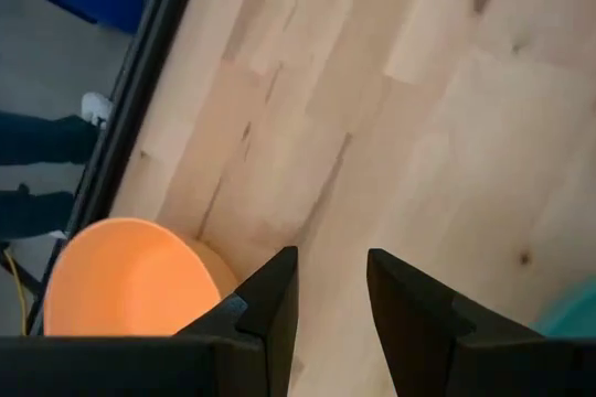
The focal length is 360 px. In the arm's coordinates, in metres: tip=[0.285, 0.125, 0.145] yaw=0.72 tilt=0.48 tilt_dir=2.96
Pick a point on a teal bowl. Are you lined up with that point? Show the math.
Teal bowl: pixel (593, 302)
Going straight down, the gripper lands at: (384, 233)
Error right in the picture ≈ 0.103 m
Error up in the picture ≈ -0.028 m
Picture right, in the arm's axes = (cos(yaw), sin(yaw)) = (cos(0.72), sin(0.72)) = (0.752, 0.659)
Picture up, in the arm's axes = (-sin(yaw), cos(yaw)) = (-0.659, 0.752)
Move = error right × picture right + error up × picture up = 0.103 × (0.752, 0.659) + (-0.028) × (-0.659, 0.752) = (0.096, 0.047) m
New position = tip + move = (0.285, 0.125) + (0.096, 0.047) = (0.381, 0.172) m
Length of the move = √(0.096² + 0.047²) = 0.107 m
Lined up (within 0.02 m)? 0.107 ≥ 0.02, so no
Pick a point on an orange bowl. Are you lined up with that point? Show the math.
Orange bowl: pixel (131, 287)
Going straight down, the gripper lands at: (384, 233)
Error right in the picture ≈ -0.222 m
Error up in the picture ≈ -0.053 m
Picture right, in the arm's axes = (cos(yaw), sin(yaw)) = (cos(0.72), sin(0.72)) = (0.752, 0.659)
Picture up, in the arm's axes = (-sin(yaw), cos(yaw)) = (-0.659, 0.752)
Move = error right × picture right + error up × picture up = -0.222 × (0.752, 0.659) + (-0.053) × (-0.659, 0.752) = (-0.132, -0.186) m
New position = tip + move = (0.285, 0.125) + (-0.132, -0.186) = (0.153, -0.061) m
Length of the move = √((-0.132)² + (-0.186)²) = 0.228 m
Lined up (within 0.02 m)? 0.228 ≥ 0.02, so no
